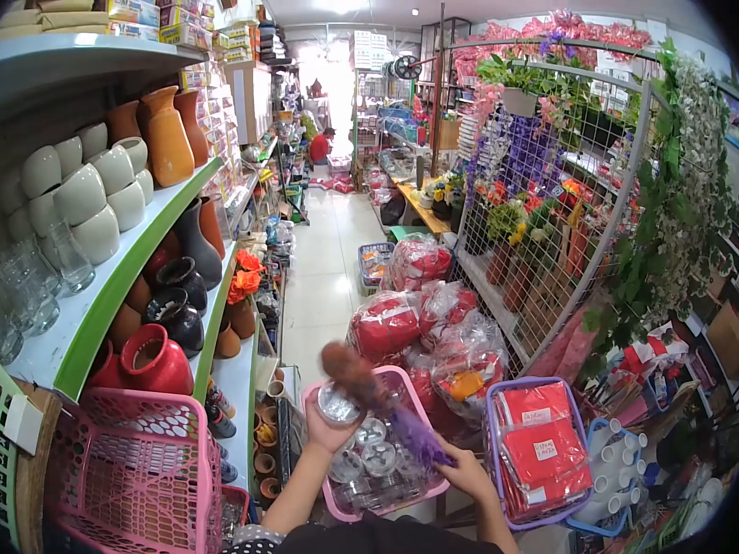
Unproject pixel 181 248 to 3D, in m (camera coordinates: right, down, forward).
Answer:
(-0.550, -0.083, 0.696)

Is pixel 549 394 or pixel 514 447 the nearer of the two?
pixel 514 447

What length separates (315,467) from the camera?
411mm

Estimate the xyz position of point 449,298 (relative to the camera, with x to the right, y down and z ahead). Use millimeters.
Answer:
(366, 100, 1260)

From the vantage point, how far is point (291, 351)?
1957mm

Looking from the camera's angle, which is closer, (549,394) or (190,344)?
(190,344)

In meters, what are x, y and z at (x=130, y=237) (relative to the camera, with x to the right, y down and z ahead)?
(-0.440, -0.073, 0.381)

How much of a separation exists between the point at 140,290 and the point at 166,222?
20.6 centimetres

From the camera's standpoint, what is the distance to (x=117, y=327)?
397 mm

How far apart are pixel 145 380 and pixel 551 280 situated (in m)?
1.213

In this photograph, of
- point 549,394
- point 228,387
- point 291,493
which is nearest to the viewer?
point 291,493

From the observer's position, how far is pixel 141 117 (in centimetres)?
46.3

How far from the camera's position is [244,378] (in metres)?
0.979

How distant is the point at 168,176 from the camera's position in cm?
55.9

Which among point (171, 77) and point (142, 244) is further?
point (171, 77)

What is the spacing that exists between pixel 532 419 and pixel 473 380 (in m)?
0.345

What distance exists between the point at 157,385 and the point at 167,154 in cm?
55.1

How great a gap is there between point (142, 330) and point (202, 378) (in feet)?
0.605

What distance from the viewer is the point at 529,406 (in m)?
0.701

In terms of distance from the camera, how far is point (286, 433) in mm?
994

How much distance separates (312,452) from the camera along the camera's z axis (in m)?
0.425

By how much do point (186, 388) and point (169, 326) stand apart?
142 mm

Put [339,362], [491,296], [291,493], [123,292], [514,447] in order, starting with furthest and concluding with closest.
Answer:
[491,296] > [514,447] > [339,362] > [291,493] > [123,292]
